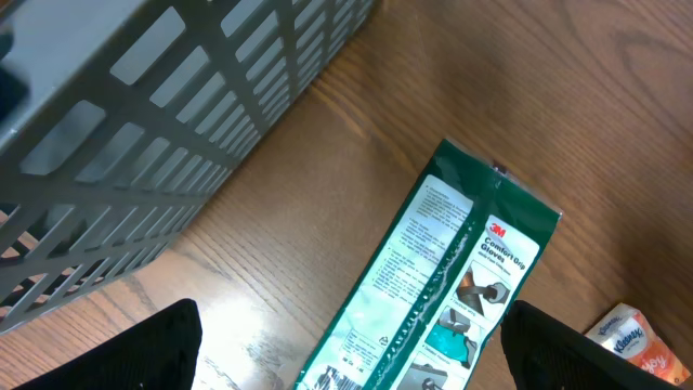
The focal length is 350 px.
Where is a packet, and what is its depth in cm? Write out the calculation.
Location: (460, 248)
Opposite edges: (369, 262), (488, 335)
Span in the image = √((488 - 369)² + (335 - 262)²) = 140 px
Real span ≈ 12.8 cm
Distance from the camera = focal length · real span / span in the image = 350 · 12.8 / 140 = 32.0 cm
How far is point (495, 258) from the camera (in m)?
0.33
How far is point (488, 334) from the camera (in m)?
0.32
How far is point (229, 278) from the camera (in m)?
0.33
